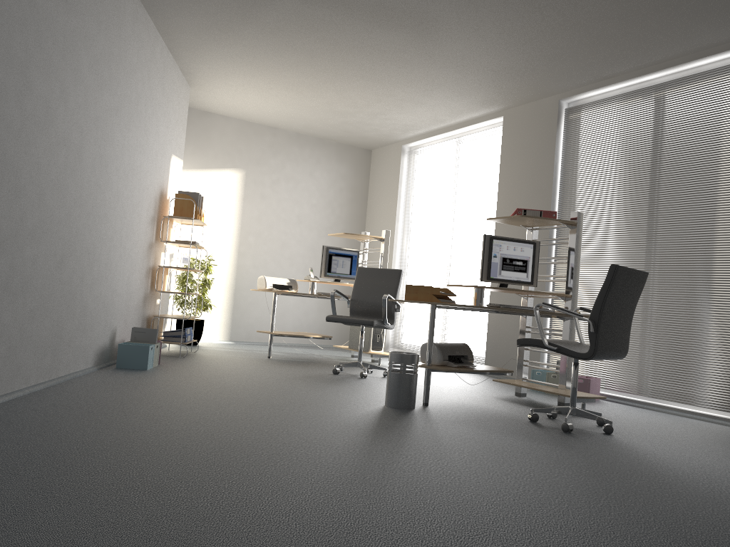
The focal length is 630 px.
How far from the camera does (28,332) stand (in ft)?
12.0

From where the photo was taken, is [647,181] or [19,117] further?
[647,181]

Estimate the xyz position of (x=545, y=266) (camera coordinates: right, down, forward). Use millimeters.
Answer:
(1829, -69, 6424)

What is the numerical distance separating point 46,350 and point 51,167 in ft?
3.68

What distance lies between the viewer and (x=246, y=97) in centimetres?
748

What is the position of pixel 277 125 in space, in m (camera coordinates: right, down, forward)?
(-1.19, -2.02, 8.62)

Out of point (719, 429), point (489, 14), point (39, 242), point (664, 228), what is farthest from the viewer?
point (664, 228)

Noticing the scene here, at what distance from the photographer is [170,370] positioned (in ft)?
16.9

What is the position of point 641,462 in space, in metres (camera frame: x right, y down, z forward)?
(1.40, 0.96, 3.20)

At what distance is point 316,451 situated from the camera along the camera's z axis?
2848 mm

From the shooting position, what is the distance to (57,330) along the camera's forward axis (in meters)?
4.06

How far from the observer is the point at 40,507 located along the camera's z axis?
6.17 feet

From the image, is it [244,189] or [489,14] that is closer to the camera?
[489,14]

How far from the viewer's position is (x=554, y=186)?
6.45m

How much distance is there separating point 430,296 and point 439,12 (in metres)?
2.24

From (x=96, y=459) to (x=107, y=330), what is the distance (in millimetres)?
2839

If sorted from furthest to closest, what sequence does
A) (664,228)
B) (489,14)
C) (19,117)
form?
1. (664,228)
2. (489,14)
3. (19,117)

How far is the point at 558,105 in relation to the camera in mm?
6478

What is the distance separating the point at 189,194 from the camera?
21.4ft

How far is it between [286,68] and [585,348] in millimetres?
4111

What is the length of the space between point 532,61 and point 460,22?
1006mm

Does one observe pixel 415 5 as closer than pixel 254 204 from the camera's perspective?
Yes

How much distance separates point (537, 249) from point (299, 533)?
380cm
